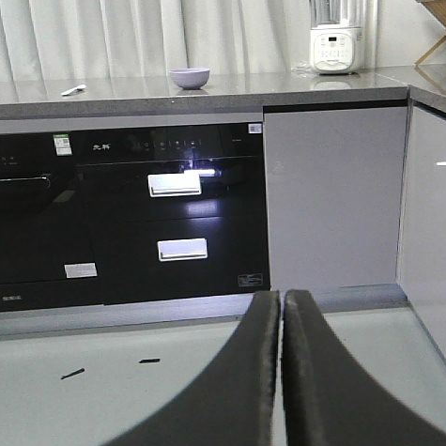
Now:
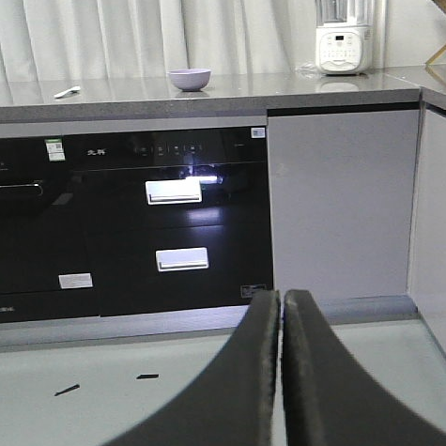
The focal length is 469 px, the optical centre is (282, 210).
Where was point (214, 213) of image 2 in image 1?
[213, 205]
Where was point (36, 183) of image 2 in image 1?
[44, 176]
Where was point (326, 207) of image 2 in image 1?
[319, 200]
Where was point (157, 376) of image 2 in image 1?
[158, 360]
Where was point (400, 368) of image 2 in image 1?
[390, 352]
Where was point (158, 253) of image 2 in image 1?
[159, 243]
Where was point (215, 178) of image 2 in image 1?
[213, 172]
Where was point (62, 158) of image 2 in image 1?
[69, 152]
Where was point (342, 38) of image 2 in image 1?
[335, 39]
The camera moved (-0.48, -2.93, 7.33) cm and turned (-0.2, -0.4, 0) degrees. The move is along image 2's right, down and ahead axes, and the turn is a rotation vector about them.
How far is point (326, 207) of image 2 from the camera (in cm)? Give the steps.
Match in image 1: (319, 200)
Lens distortion: small
With the camera's turn undone = (319, 200) rotated by (0.2, 0.4, 0) degrees = (322, 198)
Disparity in y = 198 - 207 = -9 px, too small to triangulate
Estimated depth: about 149.6 cm
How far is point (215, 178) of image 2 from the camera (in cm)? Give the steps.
Match in image 1: (213, 172)
Lens distortion: small
With the camera's turn undone = (213, 172) rotated by (0.2, 0.4, 0) degrees = (216, 170)
Disparity in y = 170 - 178 = -8 px, too small to triangulate
Estimated depth: about 143.6 cm
